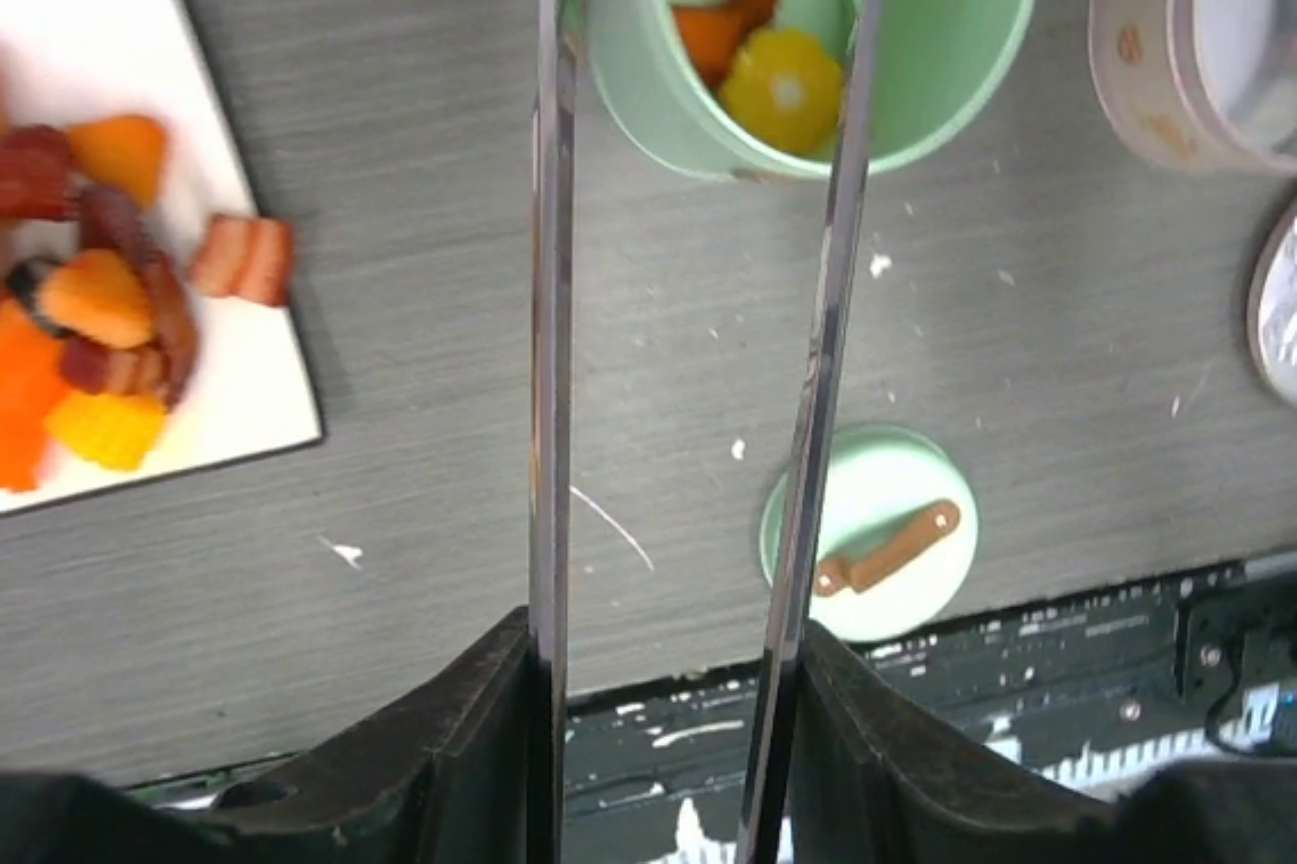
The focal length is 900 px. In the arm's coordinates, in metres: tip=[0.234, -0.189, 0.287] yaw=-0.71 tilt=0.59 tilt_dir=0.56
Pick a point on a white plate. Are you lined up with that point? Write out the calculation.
White plate: at (87, 46)
Going straight down, the gripper lands at: (547, 379)
Error right in the picture ≈ -0.162 m
Error up in the picture ≈ 0.126 m
Picture right, in the arm's axes = (cos(yaw), sin(yaw)) = (cos(-0.71), sin(-0.71)) = (0.758, -0.652)
Picture up, in the arm's axes = (-sin(yaw), cos(yaw)) = (0.652, 0.758)
Move = error right × picture right + error up × picture up = -0.162 × (0.758, -0.652) + 0.126 × (0.652, 0.758) = (-0.041, 0.201) m
Goal = tip + move = (0.234, -0.189) + (-0.041, 0.201) = (0.193, 0.012) m
Distance to move = √((-0.041)² + 0.201²) = 0.205 m
Lined up (within 0.02 m)? 0.205 ≥ 0.02, so no
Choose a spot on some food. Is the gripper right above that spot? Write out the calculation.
Food: at (117, 149)
Going straight down, the gripper lands at: (547, 379)
Error right in the picture ≈ -0.155 m
Error up in the picture ≈ 0.091 m
Picture right, in the arm's axes = (cos(yaw), sin(yaw)) = (cos(-0.71), sin(-0.71)) = (0.758, -0.652)
Picture up, in the arm's axes = (-sin(yaw), cos(yaw)) = (0.652, 0.758)
Move = error right × picture right + error up × picture up = -0.155 × (0.758, -0.652) + 0.091 × (0.652, 0.758) = (-0.058, 0.170) m
Goal = tip + move = (0.234, -0.189) + (-0.058, 0.170) = (0.176, -0.019) m
Distance to move = √((-0.058)² + 0.170²) = 0.180 m
Lined up (within 0.02 m)? 0.180 ≥ 0.02, so no
